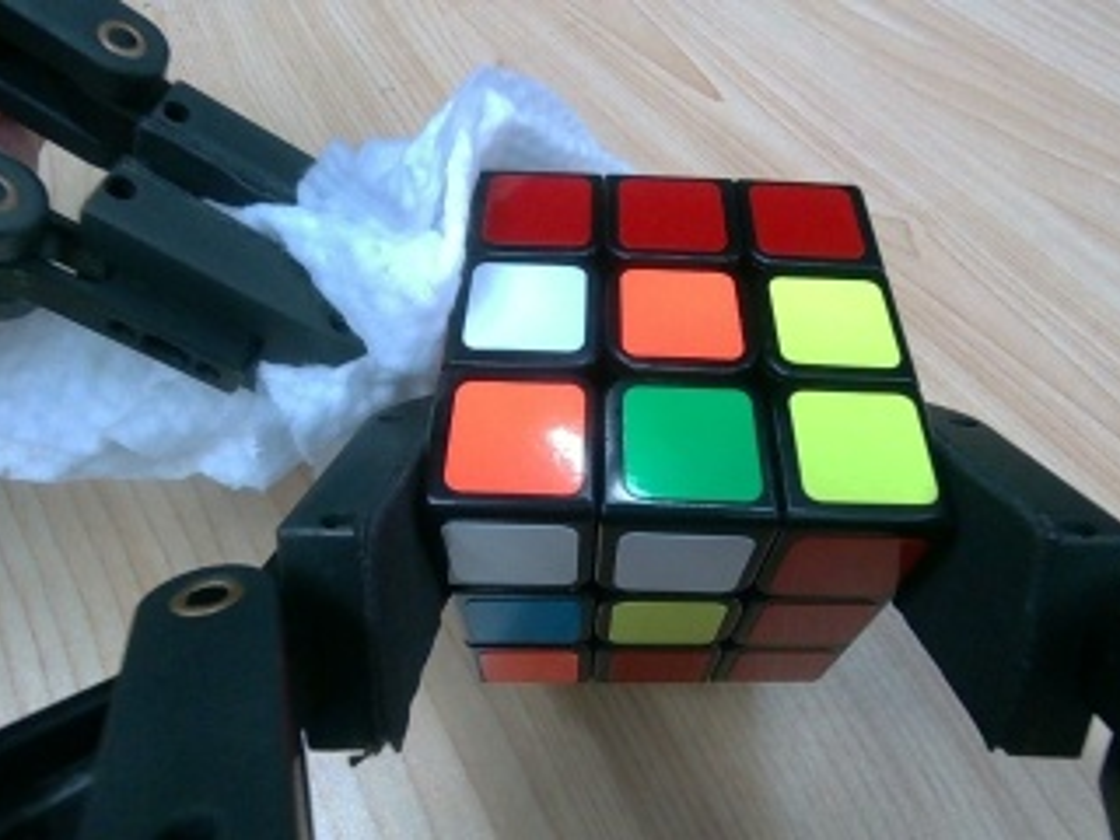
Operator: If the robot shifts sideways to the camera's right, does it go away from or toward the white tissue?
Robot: Away from
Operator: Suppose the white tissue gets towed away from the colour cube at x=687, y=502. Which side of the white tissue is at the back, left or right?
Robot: Right
